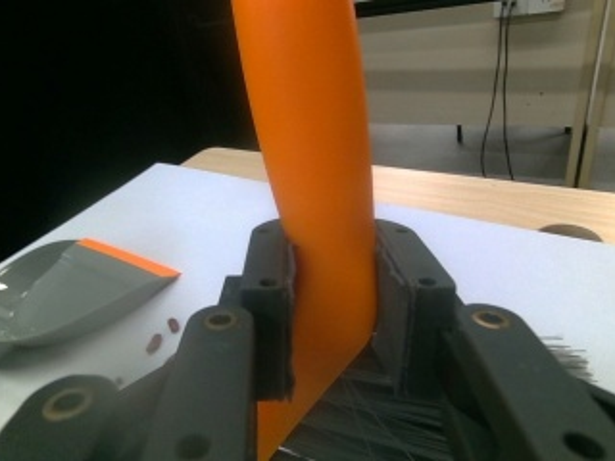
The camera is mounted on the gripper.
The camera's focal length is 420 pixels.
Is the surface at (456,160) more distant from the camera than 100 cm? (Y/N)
Y
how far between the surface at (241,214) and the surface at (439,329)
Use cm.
about 40.3 cm
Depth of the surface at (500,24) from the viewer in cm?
about 119.9 cm
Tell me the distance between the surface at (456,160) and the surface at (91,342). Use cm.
about 163.6 cm
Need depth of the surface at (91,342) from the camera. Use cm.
about 34.5 cm
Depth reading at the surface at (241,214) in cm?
about 46.5 cm
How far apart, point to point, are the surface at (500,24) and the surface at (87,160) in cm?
about 118.0 cm
